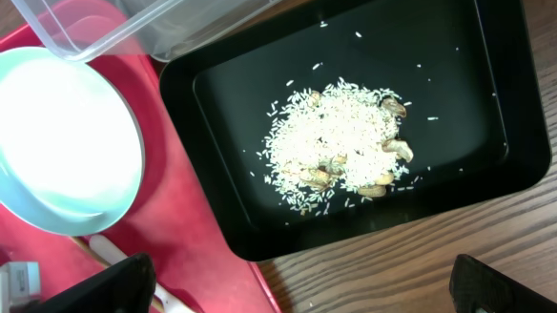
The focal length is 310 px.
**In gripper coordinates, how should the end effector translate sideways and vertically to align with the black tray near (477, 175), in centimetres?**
right 15.4 cm and down 5.8 cm

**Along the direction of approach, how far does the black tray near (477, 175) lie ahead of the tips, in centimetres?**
17.0 cm

